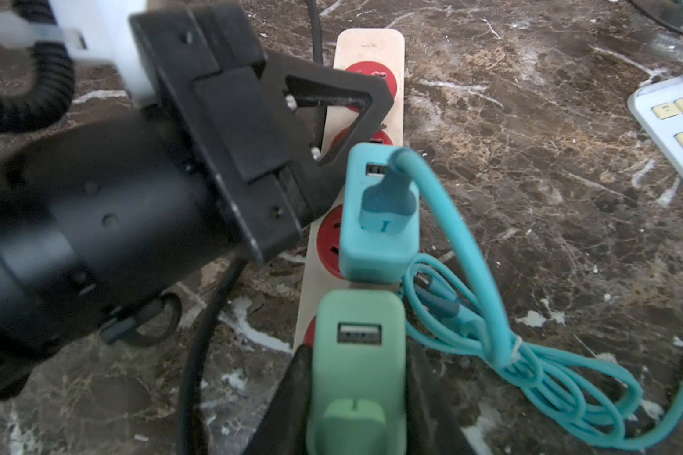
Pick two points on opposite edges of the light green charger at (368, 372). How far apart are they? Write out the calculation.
Physical size ≈ 2.4 cm
Opposite edges: (312, 372), (405, 372)
Size in pixels = 405 - 312 = 93 px
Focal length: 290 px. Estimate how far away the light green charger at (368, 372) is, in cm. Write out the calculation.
Depth = focal length * physical size / size in pixels = 290 * 2.4 / 93 = 7.5 cm
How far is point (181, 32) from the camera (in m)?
0.072
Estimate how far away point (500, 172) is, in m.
0.185
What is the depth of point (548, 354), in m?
0.138
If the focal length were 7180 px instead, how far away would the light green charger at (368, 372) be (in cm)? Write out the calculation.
Depth = focal length * physical size / size in pixels = 7180 * 2.4 / 93 = 185.3 cm
